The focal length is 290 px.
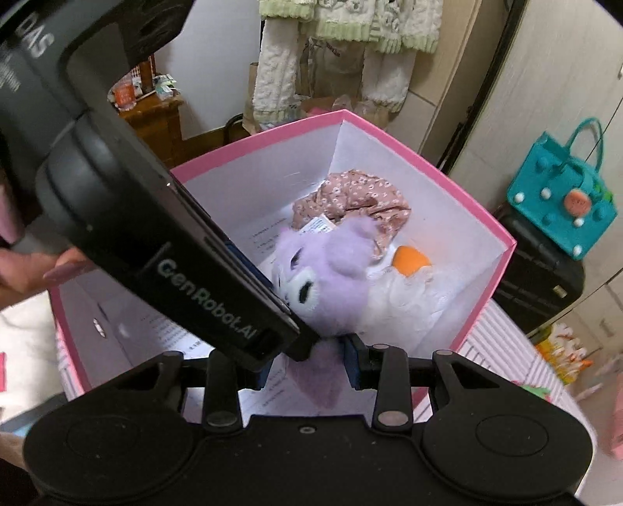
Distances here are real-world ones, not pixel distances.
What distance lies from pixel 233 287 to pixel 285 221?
0.813 ft

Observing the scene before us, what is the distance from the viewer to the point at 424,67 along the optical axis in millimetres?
799

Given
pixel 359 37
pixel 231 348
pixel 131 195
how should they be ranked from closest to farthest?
pixel 131 195, pixel 231 348, pixel 359 37

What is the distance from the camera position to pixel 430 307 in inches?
8.80

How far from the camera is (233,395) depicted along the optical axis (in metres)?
0.067

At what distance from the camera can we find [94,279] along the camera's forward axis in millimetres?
180

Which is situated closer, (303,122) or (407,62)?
(303,122)

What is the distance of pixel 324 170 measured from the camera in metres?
0.314

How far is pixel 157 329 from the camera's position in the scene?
22.2 cm

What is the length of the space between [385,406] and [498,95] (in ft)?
3.059

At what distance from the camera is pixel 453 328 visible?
0.173 meters

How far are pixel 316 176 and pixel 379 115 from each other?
31.26 inches

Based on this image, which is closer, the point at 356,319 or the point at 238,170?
the point at 356,319

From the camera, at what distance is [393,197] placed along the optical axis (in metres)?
0.246

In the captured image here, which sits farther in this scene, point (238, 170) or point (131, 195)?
point (238, 170)

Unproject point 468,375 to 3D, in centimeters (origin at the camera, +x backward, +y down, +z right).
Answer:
(-7.5, 3.2, 5.0)

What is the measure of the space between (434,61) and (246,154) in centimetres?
97.7

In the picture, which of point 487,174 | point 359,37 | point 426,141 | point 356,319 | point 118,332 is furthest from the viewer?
point 426,141

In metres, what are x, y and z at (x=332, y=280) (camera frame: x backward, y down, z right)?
(-0.138, 0.005, 0.012)

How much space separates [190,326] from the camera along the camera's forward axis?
62mm

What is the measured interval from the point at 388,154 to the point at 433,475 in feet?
0.858

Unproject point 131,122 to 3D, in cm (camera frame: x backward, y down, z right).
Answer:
(-68.4, -45.3, -53.1)

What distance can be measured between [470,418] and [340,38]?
816 mm
